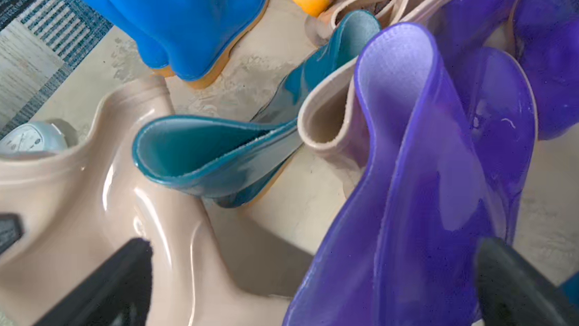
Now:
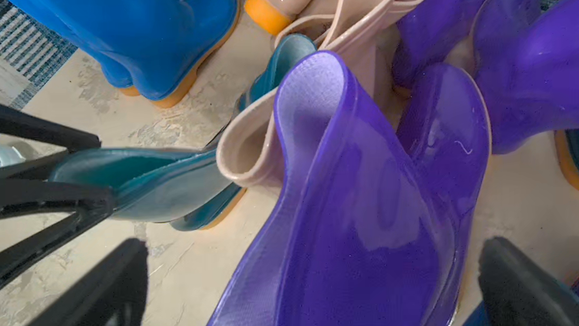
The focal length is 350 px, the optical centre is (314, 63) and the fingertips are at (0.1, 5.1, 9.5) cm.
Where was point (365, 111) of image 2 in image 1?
[446, 84]
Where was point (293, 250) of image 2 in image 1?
[389, 219]
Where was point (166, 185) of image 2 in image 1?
[252, 154]
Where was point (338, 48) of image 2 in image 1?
[412, 21]
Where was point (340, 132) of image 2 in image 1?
[429, 103]
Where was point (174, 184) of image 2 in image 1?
[257, 154]
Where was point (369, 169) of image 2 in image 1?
[446, 144]
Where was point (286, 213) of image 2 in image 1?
[374, 183]
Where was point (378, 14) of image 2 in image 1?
out of view
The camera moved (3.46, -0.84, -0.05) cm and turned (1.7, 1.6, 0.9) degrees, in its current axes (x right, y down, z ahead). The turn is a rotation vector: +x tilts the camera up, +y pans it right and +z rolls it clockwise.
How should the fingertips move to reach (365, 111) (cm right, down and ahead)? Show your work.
Same point in image 1: (446, 84)
Lens distortion: small
With the camera's turn undone = (446, 84) rotated by (-1.7, -1.6, -0.9) degrees = (436, 92)
Shift in x = 436 - 365 = 71 px
Pixels from centre = 436 - 314 = 122 px
Depth = (focal length * move right - pixels from centre * move ahead) / shift = (350 * 3.46 - 122 * (-0.05)) / 71 = (1211 - (-6.1)) / 71 = 1217.1 / 71 = 17.1 cm
Right of the camera ~ 2.5 cm
Down from the camera ~ 2.2 cm
Offset = (right, down, depth) - fingertips = (2.5, 2.2, 17.1) - (0.1, 5.1, 9.5) = (2.4, -2.9, 7.6) cm
Between the fingers? no
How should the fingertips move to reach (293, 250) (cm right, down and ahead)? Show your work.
Same point in image 1: (389, 219)
Lens distortion: small
With the camera's turn undone = (389, 219) rotated by (-1.7, -1.6, -0.9) degrees = (382, 230)
Shift in x = 382 - 293 = 89 px
Pixels from centre = 382 - 314 = 68 px
Depth = (focal length * move right - pixels from centre * move ahead) / shift = (350 * 3.46 - 68 * (-0.05)) / 89 = (1211 - (-3.4)) / 89 = 1214.4 / 89 = 13.6 cm
Right of the camera ~ -0.8 cm
Down from the camera ~ 6.8 cm
Offset = (right, down, depth) - fingertips = (-0.8, 6.8, 13.6) - (0.1, 5.1, 9.5) = (-0.9, 1.7, 4.1) cm
Between the fingers? no
